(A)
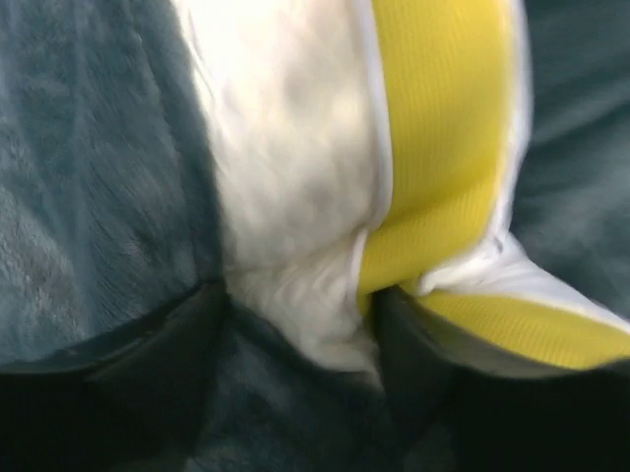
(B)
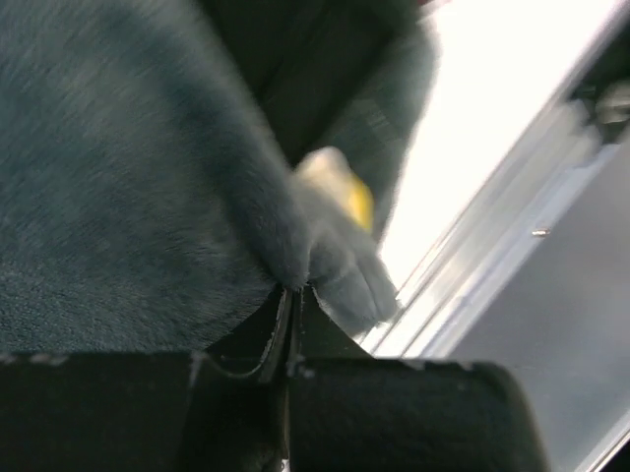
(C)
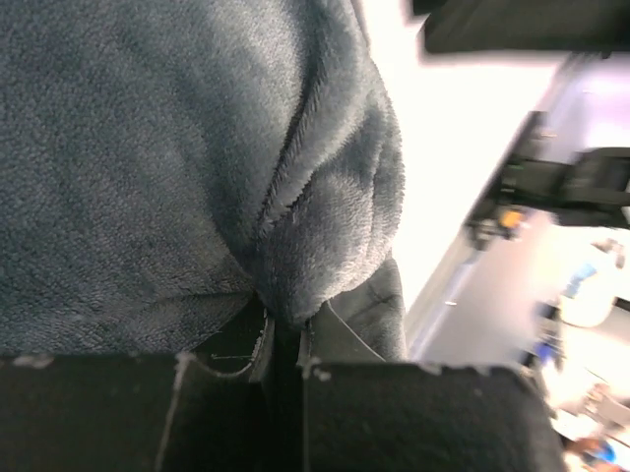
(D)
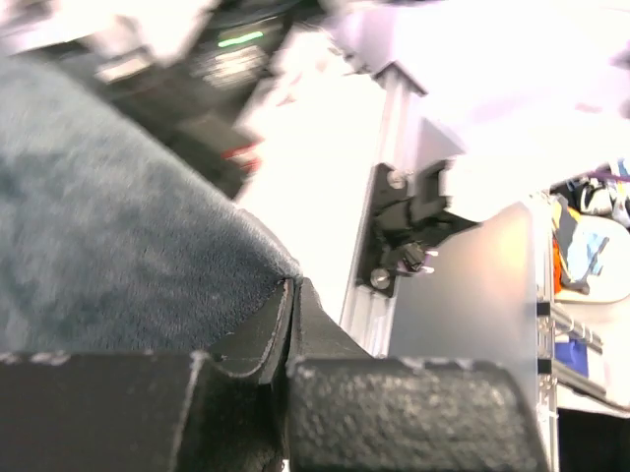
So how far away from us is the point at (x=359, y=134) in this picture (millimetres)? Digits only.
577
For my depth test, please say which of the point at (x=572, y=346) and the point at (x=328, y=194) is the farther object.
point at (x=572, y=346)
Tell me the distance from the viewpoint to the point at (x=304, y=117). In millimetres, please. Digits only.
516
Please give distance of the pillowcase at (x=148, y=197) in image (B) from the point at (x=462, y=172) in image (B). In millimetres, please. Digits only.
202
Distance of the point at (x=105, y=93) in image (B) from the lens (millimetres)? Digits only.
144
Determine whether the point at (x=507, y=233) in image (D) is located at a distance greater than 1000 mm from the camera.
no
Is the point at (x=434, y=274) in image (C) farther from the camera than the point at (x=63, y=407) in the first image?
yes
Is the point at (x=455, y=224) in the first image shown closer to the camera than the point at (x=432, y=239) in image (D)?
yes
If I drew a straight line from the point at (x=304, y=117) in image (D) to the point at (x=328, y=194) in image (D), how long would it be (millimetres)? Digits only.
107
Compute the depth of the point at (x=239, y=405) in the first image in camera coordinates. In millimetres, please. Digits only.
143
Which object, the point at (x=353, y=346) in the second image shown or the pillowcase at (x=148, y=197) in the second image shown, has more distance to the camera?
pillowcase at (x=148, y=197) in the second image shown
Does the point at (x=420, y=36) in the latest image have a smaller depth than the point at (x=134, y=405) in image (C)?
no
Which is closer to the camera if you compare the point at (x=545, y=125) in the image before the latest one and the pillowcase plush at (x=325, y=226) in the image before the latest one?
pillowcase plush at (x=325, y=226) in the image before the latest one
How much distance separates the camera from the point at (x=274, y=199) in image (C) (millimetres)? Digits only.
124
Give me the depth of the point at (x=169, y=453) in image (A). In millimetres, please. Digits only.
96
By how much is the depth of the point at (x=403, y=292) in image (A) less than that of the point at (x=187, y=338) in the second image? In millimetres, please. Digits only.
38
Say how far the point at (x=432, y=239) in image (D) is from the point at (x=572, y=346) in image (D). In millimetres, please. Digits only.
614
